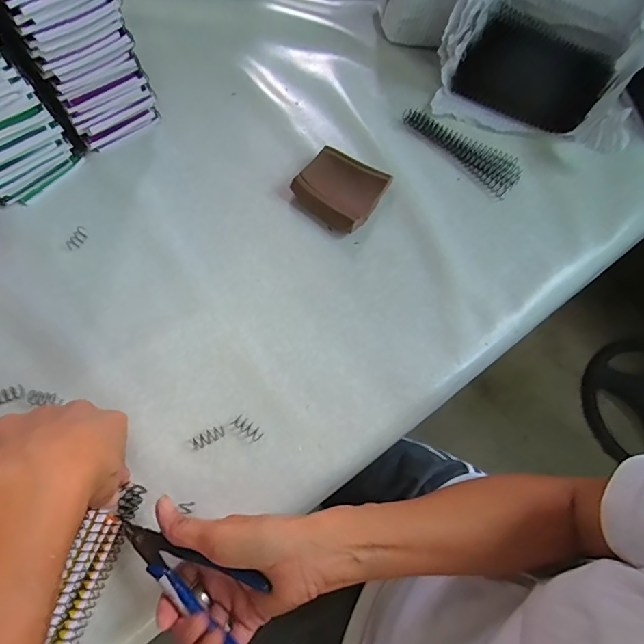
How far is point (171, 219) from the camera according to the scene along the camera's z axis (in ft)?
1.531

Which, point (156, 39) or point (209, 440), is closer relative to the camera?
point (209, 440)

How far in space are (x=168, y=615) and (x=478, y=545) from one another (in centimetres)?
22.7

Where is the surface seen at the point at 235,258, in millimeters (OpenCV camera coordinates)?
(-92, -67, 451)

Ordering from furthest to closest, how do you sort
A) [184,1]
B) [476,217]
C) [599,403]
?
[599,403]
[184,1]
[476,217]

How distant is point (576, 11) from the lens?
0.519 meters

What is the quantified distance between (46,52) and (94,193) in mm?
134

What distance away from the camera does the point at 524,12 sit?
0.538 m

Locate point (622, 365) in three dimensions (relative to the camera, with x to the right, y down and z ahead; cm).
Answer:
(94.2, 13.6, 133.5)

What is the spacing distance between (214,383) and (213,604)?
17.4 cm

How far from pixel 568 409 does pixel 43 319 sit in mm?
1353

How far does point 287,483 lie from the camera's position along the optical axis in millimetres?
365

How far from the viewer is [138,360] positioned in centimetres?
40.4

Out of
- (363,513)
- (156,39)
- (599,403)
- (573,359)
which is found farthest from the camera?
(573,359)

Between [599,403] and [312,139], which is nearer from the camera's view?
[312,139]

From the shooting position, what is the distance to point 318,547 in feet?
0.960

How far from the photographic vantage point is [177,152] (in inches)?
19.76

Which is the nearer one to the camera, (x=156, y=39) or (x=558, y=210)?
(x=558, y=210)

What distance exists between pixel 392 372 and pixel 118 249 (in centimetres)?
31.1

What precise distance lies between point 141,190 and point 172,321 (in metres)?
0.170

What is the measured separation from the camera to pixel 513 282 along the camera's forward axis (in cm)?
45.2

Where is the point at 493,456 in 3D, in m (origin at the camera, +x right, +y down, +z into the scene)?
(0.527, 0.412, 1.304)

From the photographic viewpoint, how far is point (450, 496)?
1.125ft
